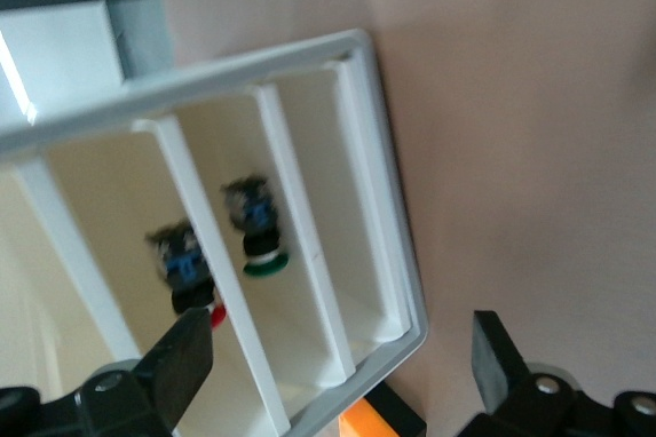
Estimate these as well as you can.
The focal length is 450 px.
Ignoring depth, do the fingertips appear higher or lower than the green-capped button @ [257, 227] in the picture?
lower
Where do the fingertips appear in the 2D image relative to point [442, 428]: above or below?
above
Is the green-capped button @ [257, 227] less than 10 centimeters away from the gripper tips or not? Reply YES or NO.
NO
